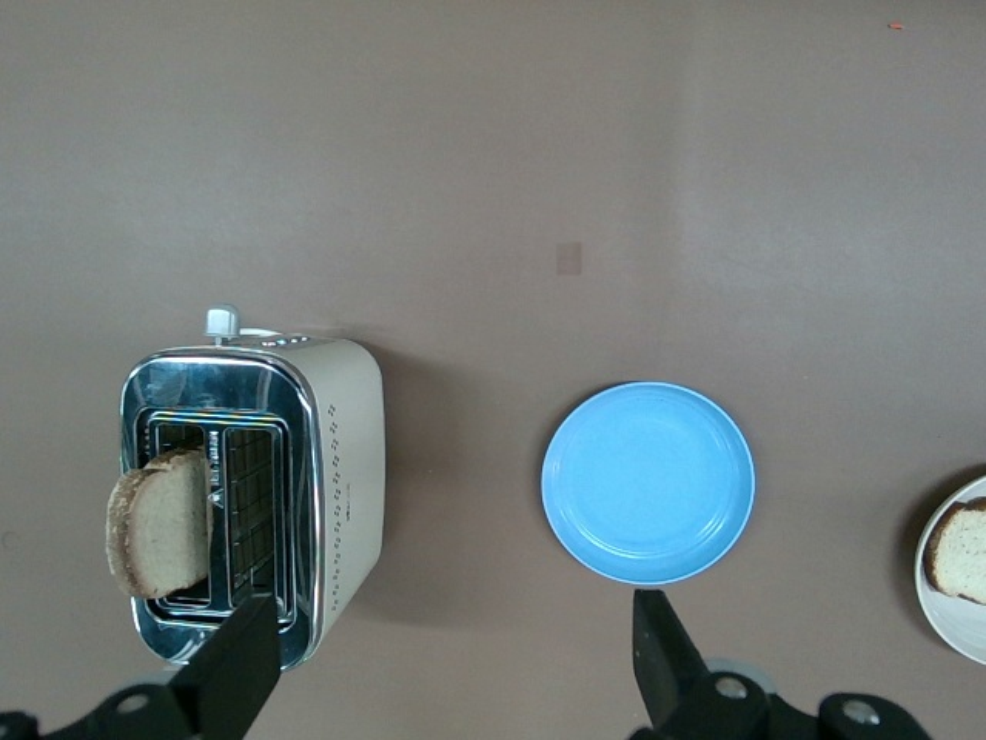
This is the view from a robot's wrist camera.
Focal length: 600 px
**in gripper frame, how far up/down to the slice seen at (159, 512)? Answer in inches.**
2.2 in down

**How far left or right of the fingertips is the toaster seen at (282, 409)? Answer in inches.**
5.6 in to the left

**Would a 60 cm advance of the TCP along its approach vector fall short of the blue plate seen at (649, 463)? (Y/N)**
N

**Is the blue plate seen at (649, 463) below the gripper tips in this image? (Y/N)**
N

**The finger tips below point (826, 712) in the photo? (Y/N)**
N

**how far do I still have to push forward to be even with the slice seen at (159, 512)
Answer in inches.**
9.8 in

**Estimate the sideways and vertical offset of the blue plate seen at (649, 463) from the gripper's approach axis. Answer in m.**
0.156 m to the right, then 0.058 m down

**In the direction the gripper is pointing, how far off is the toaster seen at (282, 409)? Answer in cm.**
26.0 cm

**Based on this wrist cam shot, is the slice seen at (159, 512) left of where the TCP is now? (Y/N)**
Y

